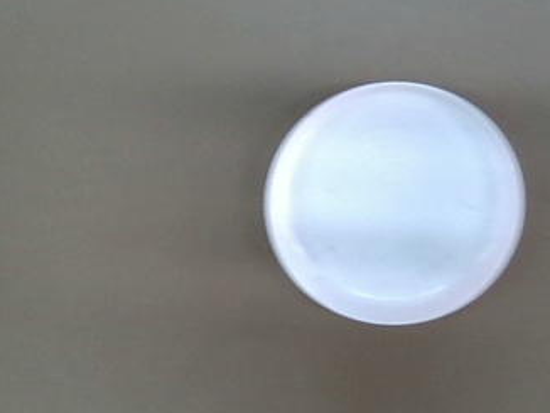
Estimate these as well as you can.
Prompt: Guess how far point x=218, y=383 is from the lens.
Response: ~55.8 centimeters

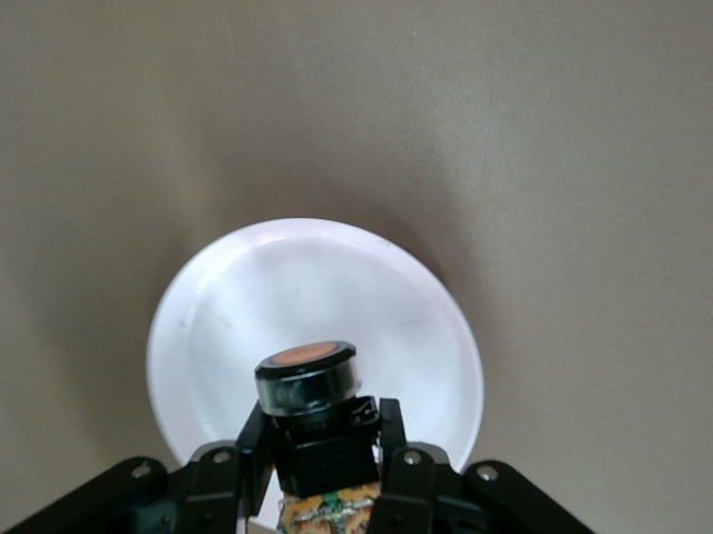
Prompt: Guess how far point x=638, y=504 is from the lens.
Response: ~23.9 centimeters

